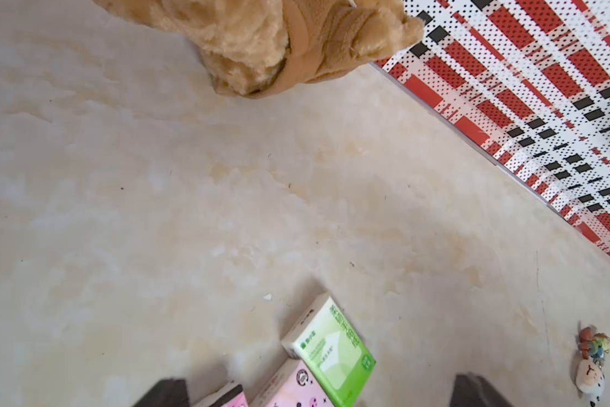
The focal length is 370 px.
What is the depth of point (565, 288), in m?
0.621
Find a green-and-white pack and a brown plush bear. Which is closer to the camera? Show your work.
Green-and-white pack: pixel (322, 340), depth ≈ 30.5 cm
Brown plush bear: pixel (282, 24), depth ≈ 27.4 cm
Depths: 27.4 < 30.5
Closer to the camera: brown plush bear
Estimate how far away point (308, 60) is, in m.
0.320
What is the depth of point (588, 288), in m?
0.672
